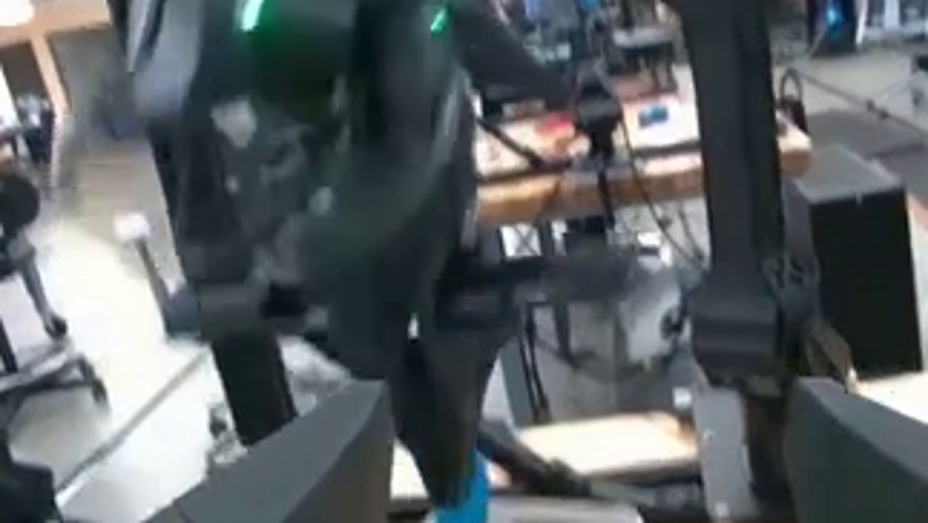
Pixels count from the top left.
Q: Assuming the gripper stays put, which way should the small blue block seen at column 461, row 507 be moved to align with it? Answer left or right.
A: Right.
Q: Does the gripper undershoot the small blue block seen at column 461, row 507 with its fingertips when it advances 600 mm in its pointing direction? Reply YES or NO.
A: NO.
